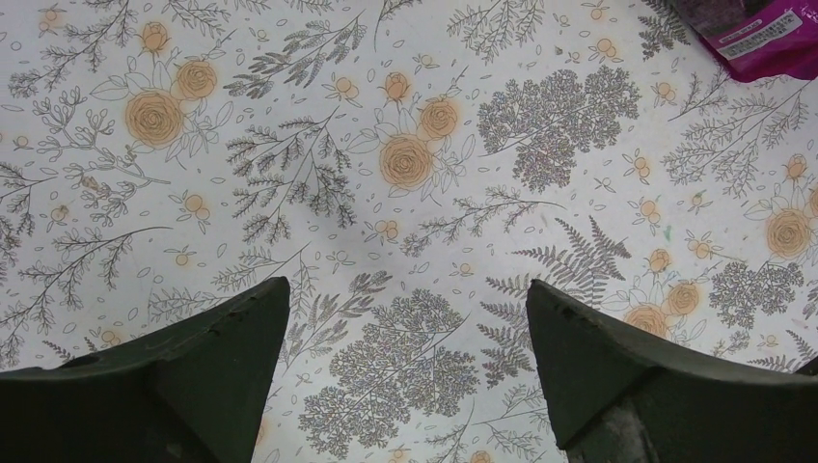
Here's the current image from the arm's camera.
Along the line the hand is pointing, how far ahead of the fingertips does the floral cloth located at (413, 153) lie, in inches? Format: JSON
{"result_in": 6.5}

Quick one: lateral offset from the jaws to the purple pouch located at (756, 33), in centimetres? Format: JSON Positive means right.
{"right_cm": 23.8}

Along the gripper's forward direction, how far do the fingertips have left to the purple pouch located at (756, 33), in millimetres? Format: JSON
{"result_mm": 205}

